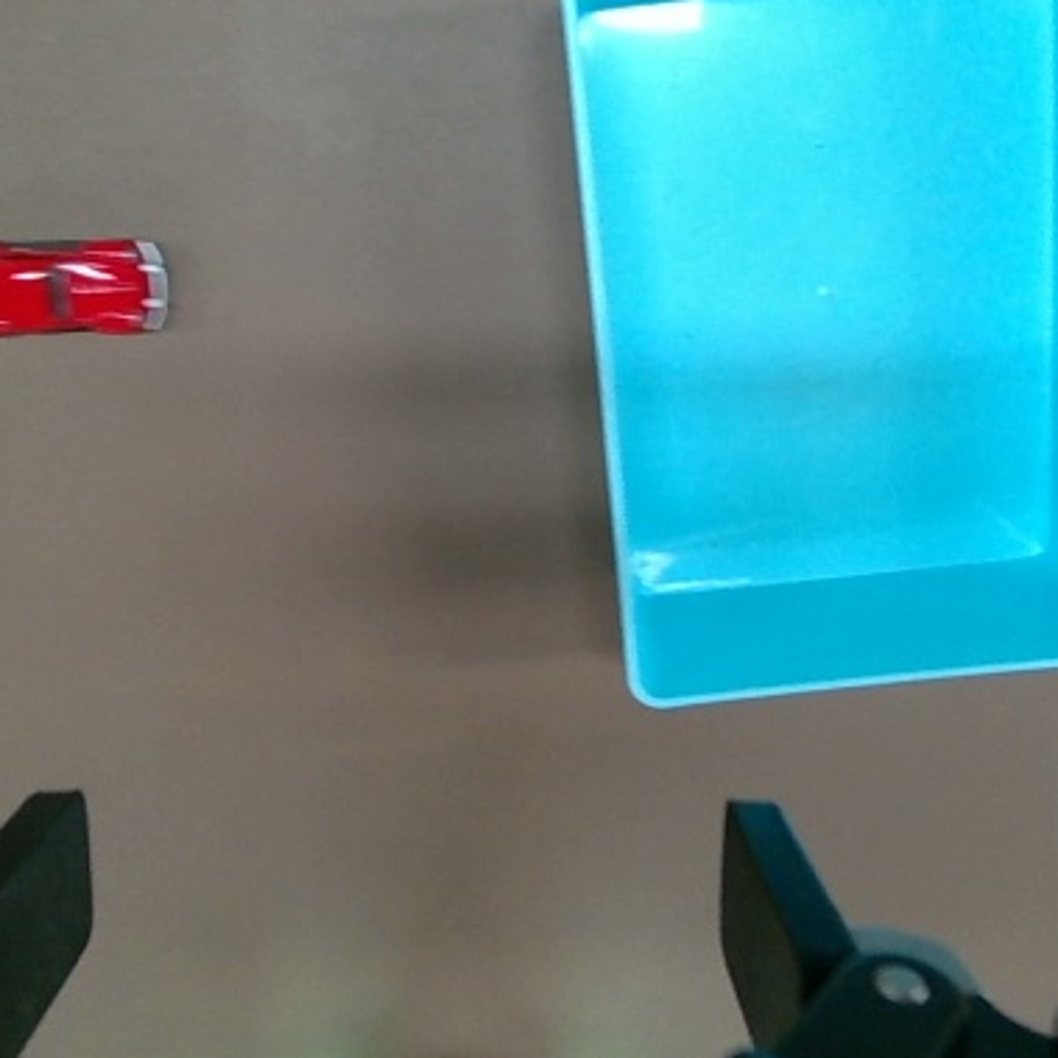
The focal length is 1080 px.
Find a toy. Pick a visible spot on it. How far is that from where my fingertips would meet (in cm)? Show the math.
Where the fingertips would meet: at (416, 827), depth ≈ 16.4 cm
Toy: at (48, 288), depth ≈ 49.6 cm
Ahead = object depth - fingertip depth = 49.6 - 16.4 = 33.2 cm
Right of the fingertips ≈ -19.1 cm
Down from the fingertips ≈ -12.7 cm
Straight-line distance = √(ahead² + right² + down²) = √(33.2² + (-19.1)² + (-12.7)²) = 40.4 cm
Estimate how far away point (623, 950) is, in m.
0.62
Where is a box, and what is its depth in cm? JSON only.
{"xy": [830, 263], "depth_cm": 52.6}
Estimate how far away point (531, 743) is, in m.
0.59
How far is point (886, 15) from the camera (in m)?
0.50
